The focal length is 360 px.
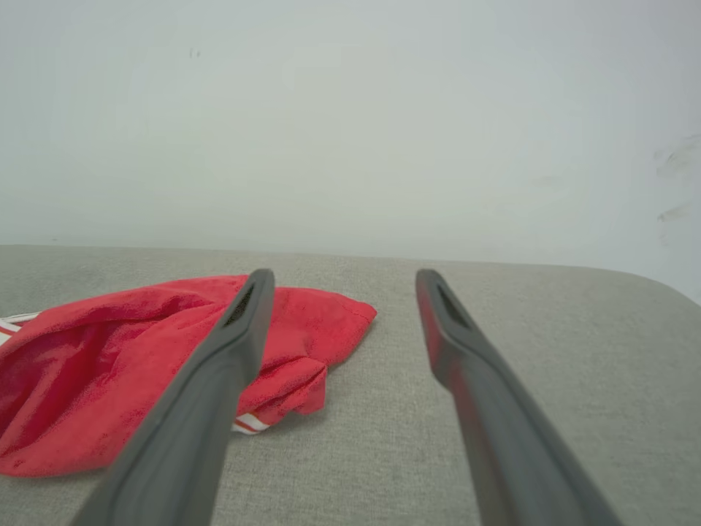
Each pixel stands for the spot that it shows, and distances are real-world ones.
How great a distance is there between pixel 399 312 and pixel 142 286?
279 mm

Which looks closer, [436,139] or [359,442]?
[359,442]

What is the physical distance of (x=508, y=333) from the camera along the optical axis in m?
0.321

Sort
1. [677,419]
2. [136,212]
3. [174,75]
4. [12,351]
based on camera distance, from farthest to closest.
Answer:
[136,212], [174,75], [677,419], [12,351]

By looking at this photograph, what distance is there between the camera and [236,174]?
599 mm

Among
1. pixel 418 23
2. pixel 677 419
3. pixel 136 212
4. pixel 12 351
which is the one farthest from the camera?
pixel 136 212

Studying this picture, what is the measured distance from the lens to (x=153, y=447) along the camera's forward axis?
0.196 ft

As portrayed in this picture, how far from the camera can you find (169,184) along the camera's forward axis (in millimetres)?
617

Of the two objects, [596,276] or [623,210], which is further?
[623,210]

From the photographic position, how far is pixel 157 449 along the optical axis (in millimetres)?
60

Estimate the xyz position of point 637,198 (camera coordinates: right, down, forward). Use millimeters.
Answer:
(453, -102, 562)

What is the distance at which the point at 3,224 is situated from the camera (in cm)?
68.9

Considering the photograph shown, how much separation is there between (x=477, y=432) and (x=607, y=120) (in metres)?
0.620

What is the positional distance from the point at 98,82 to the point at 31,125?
167 mm

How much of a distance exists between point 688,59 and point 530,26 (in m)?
0.225

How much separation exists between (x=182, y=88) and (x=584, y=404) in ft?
2.105

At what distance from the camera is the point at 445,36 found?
48.8cm

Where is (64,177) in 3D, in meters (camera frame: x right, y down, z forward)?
(-0.530, -0.158, 0.629)

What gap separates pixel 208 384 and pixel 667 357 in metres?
0.382

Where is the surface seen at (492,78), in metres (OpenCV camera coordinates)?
(0.202, -0.263, 0.506)

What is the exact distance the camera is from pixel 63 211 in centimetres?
66.2

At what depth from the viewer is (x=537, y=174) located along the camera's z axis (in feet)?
1.839

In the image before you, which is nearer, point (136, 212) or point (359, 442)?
point (359, 442)
